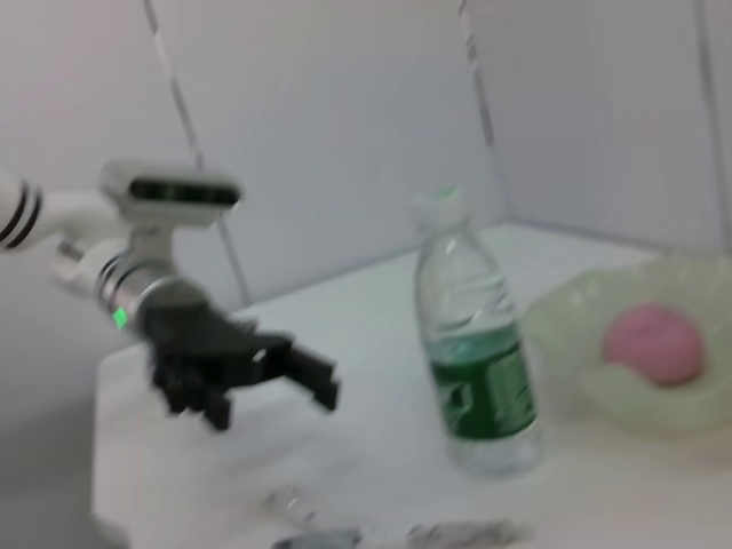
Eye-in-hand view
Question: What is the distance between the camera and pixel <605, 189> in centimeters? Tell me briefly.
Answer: The camera sees pixel <605, 189> at a depth of 81.4 cm.

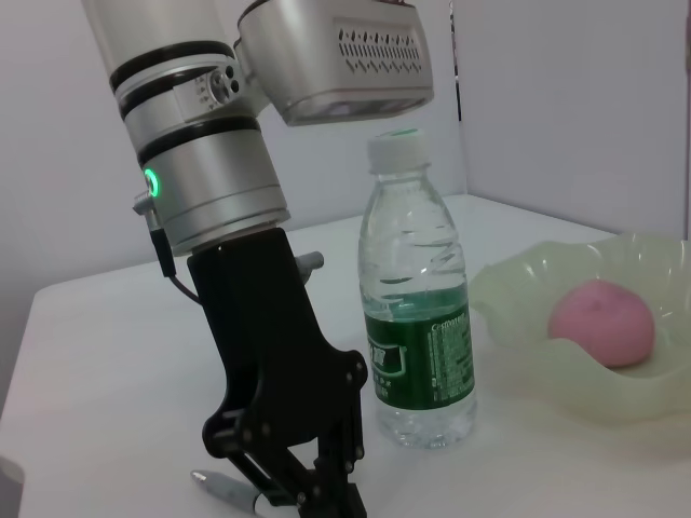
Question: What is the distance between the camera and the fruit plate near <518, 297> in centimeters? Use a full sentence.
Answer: The camera sees the fruit plate near <518, 297> at a depth of 48.5 cm.

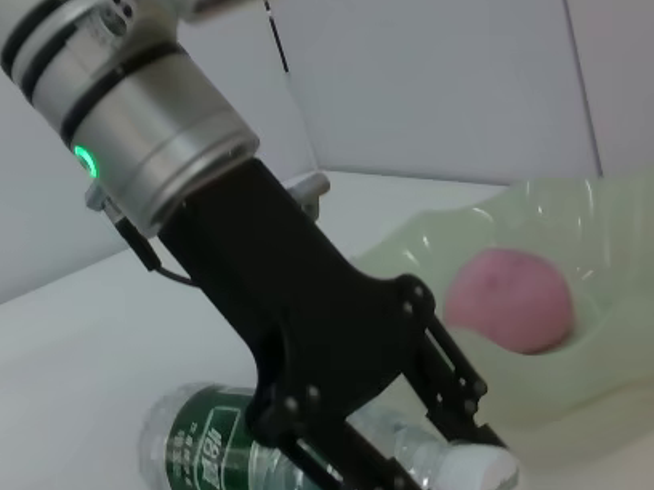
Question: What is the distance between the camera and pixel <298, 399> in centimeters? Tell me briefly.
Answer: The camera sees pixel <298, 399> at a depth of 30.8 cm.

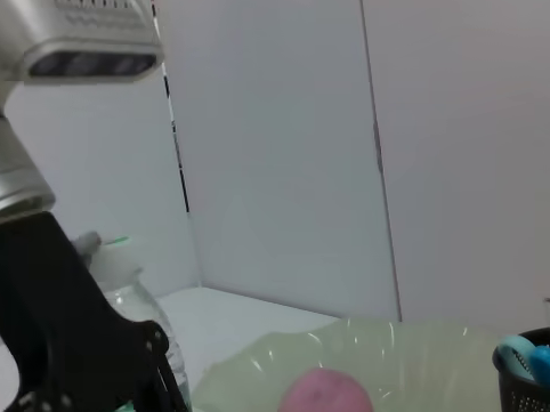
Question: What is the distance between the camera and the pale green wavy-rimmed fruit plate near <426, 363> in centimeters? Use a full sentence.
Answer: The camera sees the pale green wavy-rimmed fruit plate near <426, 363> at a depth of 52.6 cm.

